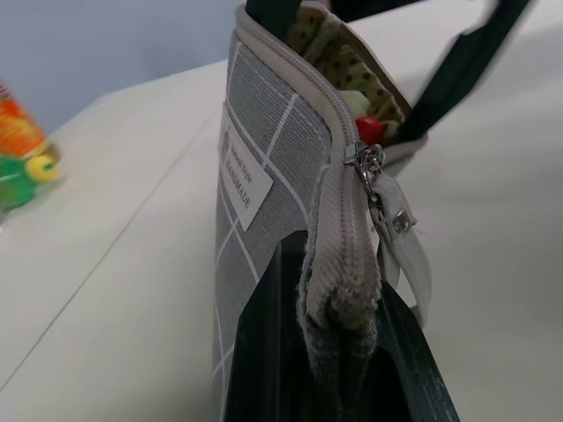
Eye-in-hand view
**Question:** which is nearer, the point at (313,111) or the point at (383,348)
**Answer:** The point at (383,348).

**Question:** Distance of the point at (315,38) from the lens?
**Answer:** Around 17.7 centimetres.

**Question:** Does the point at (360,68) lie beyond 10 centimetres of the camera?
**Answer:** Yes.

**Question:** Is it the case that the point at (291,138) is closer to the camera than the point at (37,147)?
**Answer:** Yes.

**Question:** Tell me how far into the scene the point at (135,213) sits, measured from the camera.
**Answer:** Around 30.5 centimetres.

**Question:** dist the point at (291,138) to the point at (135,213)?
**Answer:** Around 23.9 centimetres.

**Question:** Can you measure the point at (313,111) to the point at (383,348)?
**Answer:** Around 6.5 centimetres.

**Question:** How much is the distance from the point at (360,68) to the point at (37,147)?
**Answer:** Around 45.4 centimetres.

